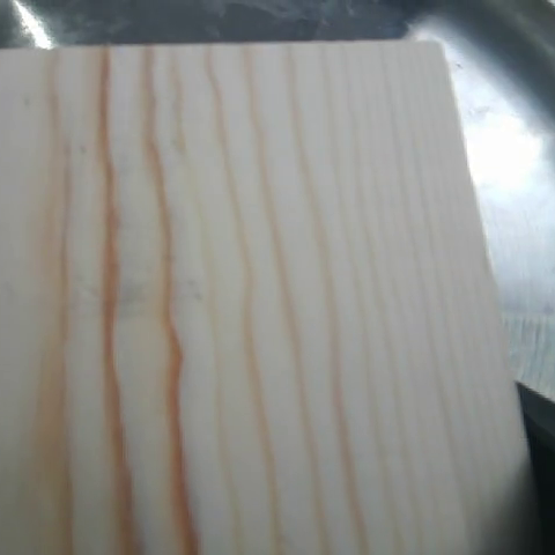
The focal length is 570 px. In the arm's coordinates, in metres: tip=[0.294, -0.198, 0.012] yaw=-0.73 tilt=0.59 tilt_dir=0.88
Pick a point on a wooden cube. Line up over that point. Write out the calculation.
Wooden cube: at (224, 312)
Going straight down, the gripper lands at: (228, 403)
Offset right in the picture ~ 0.000 m
Offset up in the picture ~ 0.013 m
Picture right, in the arm's axes = (cos(yaw), sin(yaw)) = (cos(-0.73), sin(-0.73)) = (0.745, -0.667)
Picture up, in the arm's axes = (-sin(yaw), cos(yaw)) = (0.667, 0.745)
Move = offset right * picture right + offset up * picture up = 0.000 * (0.745, -0.667) + 0.013 * (0.667, 0.745) = (0.009, 0.010) m
New position = tip + move = (0.294, -0.198) + (0.009, 0.010) = (0.303, -0.188) m
Length of the move = sqrt(0.009**2 + 0.010**2) = 0.013 m
Lined up to begin with (within 0.02 m)? 0.013 < 0.02, so yes
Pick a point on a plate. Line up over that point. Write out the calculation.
Plate: at (535, 230)
Going straight down, the gripper lands at: (228, 403)
Offset right in the picture ~ 0.085 m
Offset up in the picture ~ 0.047 m
Picture right, in the arm's axes = (cos(yaw), sin(yaw)) = (cos(-0.73), sin(-0.73)) = (0.745, -0.667)
Picture up, in the arm's axes = (-sin(yaw), cos(yaw)) = (0.667, 0.745)
Move = offset right * picture right + offset up * picture up = 0.085 * (0.745, -0.667) + 0.047 * (0.667, 0.745) = (0.095, -0.022) m
New position = tip + move = (0.294, -0.198) + (0.095, -0.022) = (0.389, -0.220) m
Length of the move = sqrt(0.095**2 + (-0.022)**2) = 0.098 m
Lined up to begin with (within 0.02 m)? 0.098 >= 0.02, so no
